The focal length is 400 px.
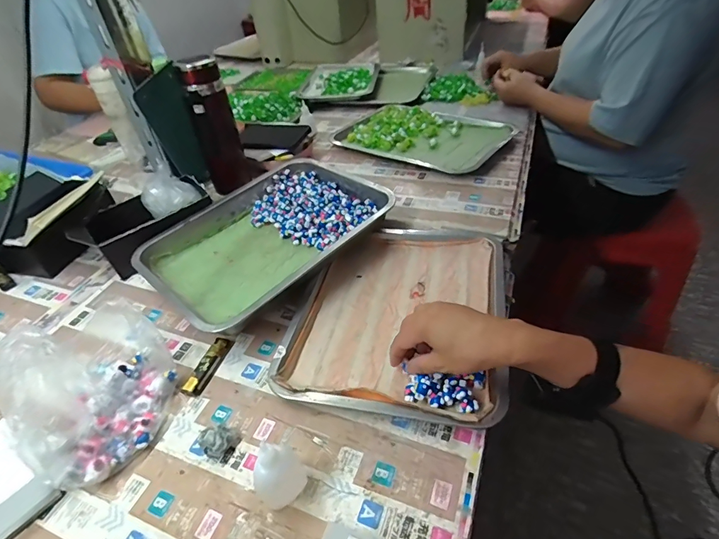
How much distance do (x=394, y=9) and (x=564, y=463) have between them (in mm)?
1234

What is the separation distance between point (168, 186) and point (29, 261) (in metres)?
0.251

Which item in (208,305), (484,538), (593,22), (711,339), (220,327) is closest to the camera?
(220,327)

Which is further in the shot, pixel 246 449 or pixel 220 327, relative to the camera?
pixel 220 327

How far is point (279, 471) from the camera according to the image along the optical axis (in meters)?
0.338

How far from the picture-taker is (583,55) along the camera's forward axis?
720 mm

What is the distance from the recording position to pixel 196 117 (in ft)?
2.147

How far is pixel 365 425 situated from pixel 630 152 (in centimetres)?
72.0

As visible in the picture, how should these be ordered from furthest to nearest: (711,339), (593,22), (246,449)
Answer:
(711,339), (593,22), (246,449)

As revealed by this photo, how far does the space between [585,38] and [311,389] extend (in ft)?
2.479

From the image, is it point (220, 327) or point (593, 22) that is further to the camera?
point (593, 22)

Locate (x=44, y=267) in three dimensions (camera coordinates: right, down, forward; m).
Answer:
(-0.492, -0.002, 0.632)

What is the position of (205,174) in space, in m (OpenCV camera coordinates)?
(-0.288, -0.177, 0.753)

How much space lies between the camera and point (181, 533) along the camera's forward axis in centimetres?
35.9

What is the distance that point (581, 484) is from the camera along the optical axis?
37.13 inches

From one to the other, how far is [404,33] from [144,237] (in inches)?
36.13

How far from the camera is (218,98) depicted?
25.88 inches

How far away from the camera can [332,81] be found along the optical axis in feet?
3.396

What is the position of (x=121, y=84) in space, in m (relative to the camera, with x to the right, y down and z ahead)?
(-0.354, -0.275, 0.601)

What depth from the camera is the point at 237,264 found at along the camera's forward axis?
619 millimetres

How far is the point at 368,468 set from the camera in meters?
0.387

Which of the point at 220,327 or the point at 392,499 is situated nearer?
the point at 392,499

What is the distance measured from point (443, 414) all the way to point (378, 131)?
0.620 m
